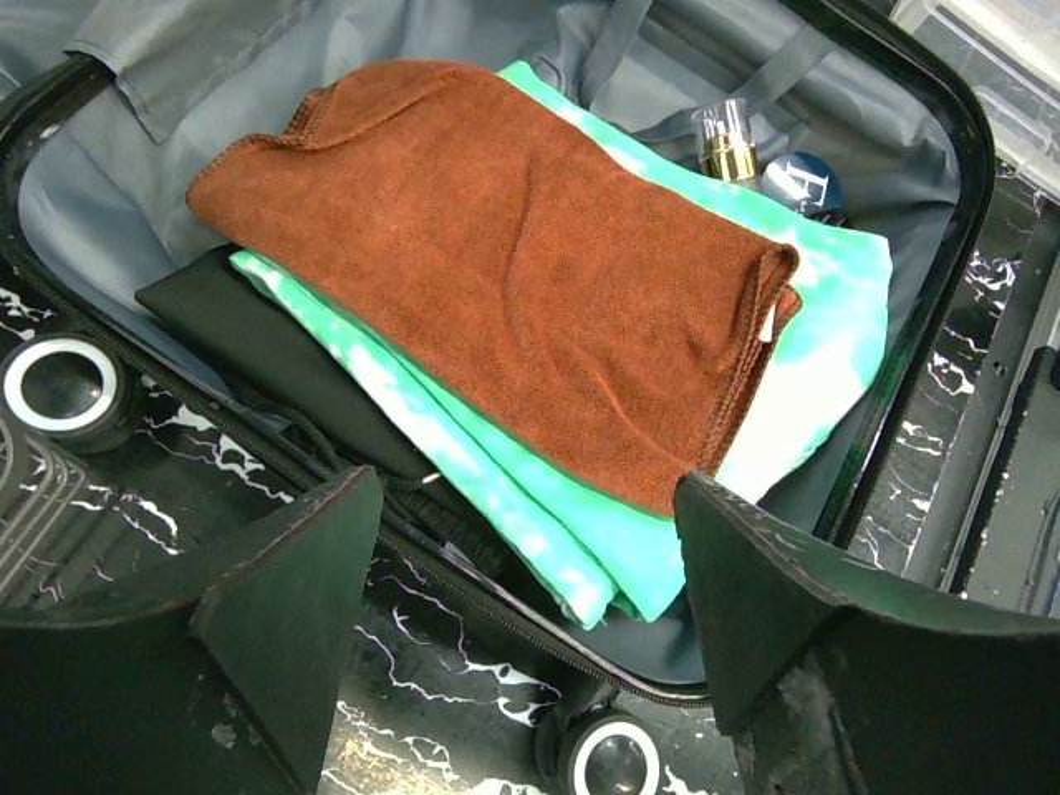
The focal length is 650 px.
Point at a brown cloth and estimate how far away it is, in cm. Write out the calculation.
Location: (587, 307)
Opposite edges: (286, 131), (748, 400)
Size in pixels = √((748 − 286)² + (400 − 131)²) = 535 px
True size ≈ 27.2 cm
Depth = focal length × true size ÷ size in pixels = 650 × 27.2 ÷ 535 = 33.0 cm
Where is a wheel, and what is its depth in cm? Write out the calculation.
Location: (608, 754)
Opposite edges: (558, 751), (658, 751)
Size in pixels = 658 − 558 = 100 px
True size ≈ 5.1 cm
Depth = focal length × true size ÷ size in pixels = 650 × 5.1 ÷ 100 = 33.1 cm
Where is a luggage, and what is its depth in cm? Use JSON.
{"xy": [108, 136], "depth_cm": 31.1}
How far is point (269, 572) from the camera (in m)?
0.090
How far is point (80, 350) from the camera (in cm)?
31.2
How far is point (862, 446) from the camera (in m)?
0.318
